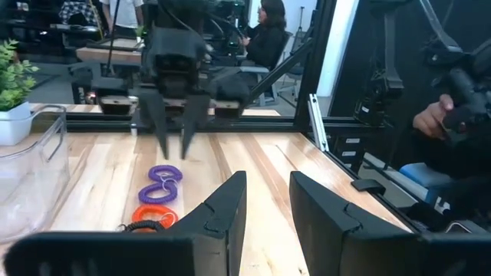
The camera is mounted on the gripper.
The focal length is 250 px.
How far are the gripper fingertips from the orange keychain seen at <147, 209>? Approx. 28 centimeters.
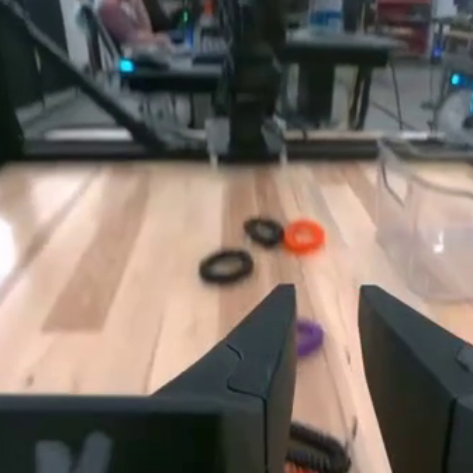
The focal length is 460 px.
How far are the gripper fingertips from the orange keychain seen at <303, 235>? Approx. 38 centimeters.
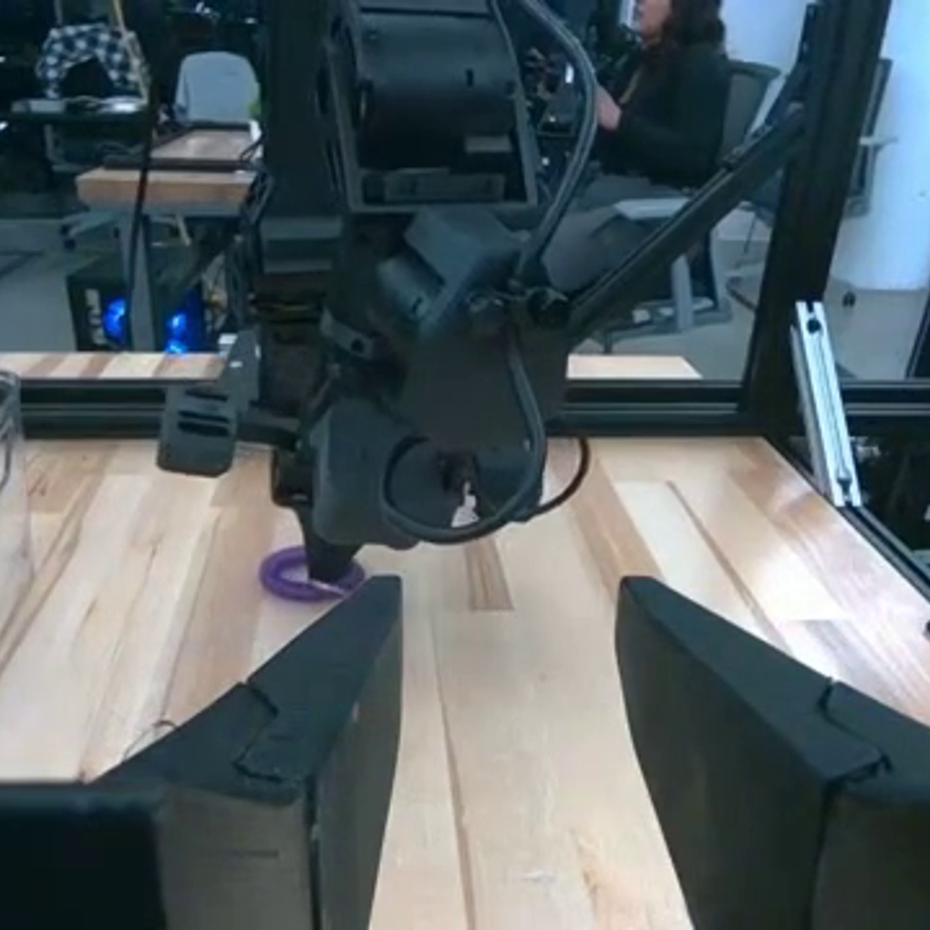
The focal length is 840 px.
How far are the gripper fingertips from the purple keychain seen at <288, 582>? Approx. 36 centimeters.
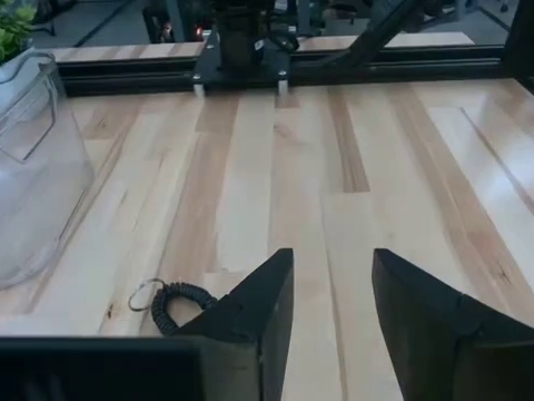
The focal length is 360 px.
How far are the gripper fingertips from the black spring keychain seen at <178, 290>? Approx. 17 centimeters.
